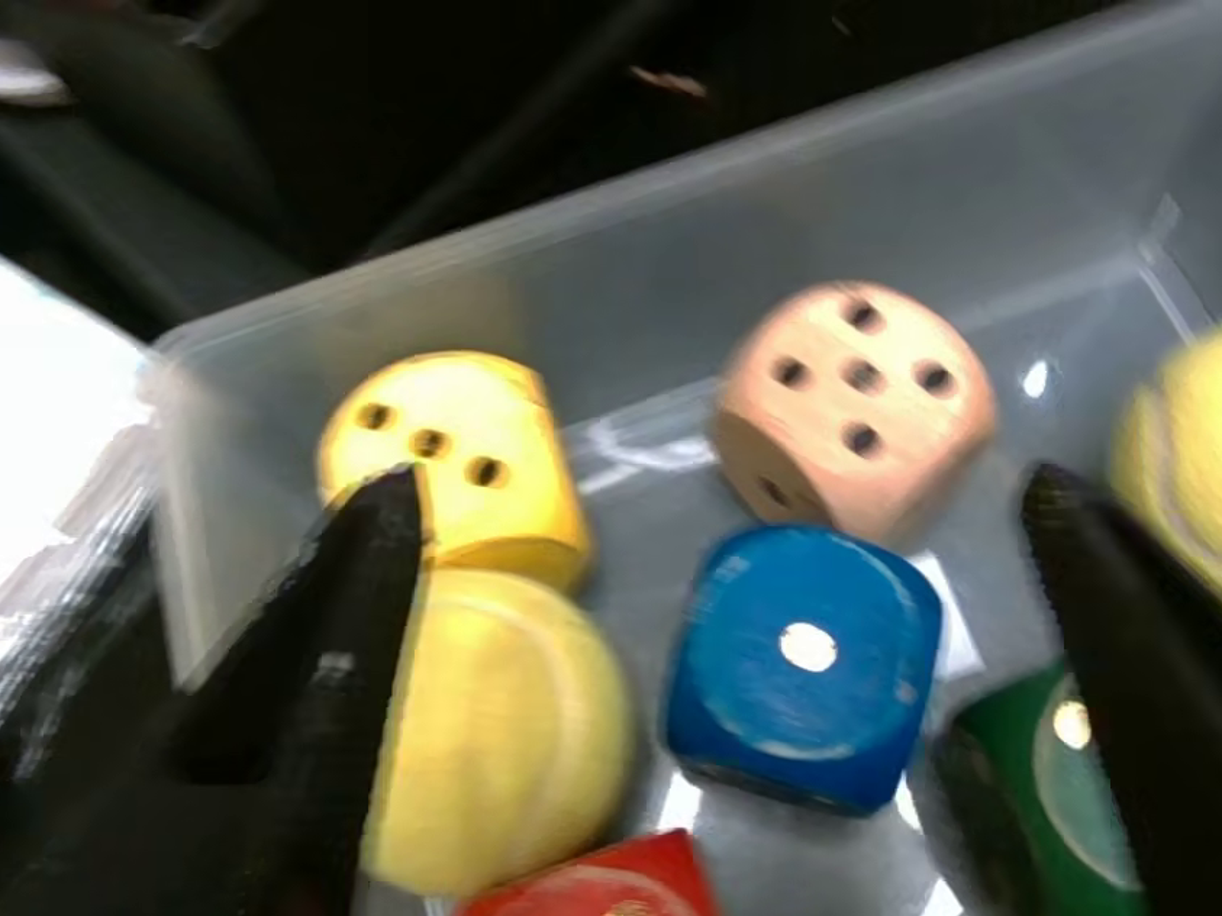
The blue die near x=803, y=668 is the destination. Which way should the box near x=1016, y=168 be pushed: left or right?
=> left
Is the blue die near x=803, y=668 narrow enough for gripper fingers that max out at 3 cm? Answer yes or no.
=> no
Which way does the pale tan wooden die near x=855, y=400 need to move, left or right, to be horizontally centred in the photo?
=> left
